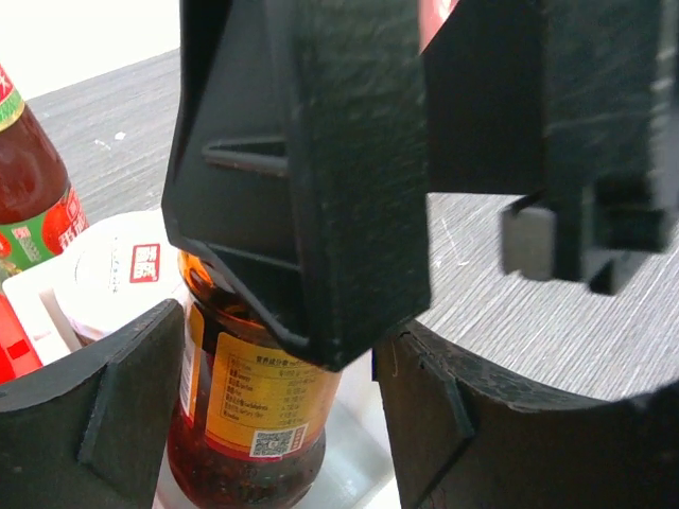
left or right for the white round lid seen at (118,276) Hmm, left.
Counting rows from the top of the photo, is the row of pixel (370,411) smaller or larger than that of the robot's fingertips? The row number is larger for pixel (370,411).
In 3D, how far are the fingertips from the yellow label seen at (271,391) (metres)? roughly 0.033 metres
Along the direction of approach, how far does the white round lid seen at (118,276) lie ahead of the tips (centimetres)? The white round lid seen at (118,276) is 2.5 centimetres ahead.
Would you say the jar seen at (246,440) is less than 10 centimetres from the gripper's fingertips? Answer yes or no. Yes
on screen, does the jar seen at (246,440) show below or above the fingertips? In the picture, the jar seen at (246,440) is below the fingertips.
